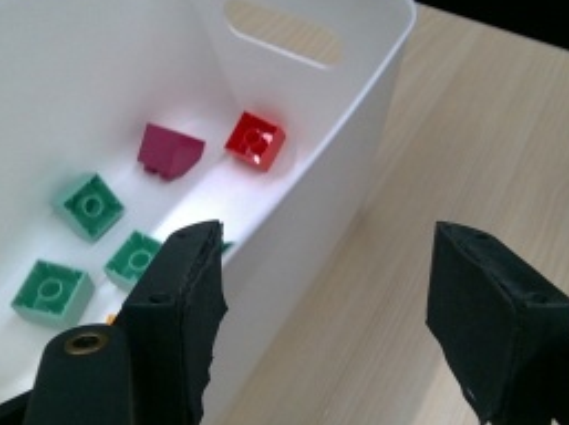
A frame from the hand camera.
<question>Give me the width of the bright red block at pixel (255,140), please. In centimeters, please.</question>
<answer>About 3.7 cm across.</answer>
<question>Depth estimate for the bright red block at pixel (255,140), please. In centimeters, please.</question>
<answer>Around 34.7 cm.</answer>
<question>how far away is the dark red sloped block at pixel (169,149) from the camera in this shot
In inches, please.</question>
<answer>Approximately 13.2 in.</answer>
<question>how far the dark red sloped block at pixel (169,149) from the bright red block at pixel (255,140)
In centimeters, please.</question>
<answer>Straight line: 6.1 cm.</answer>
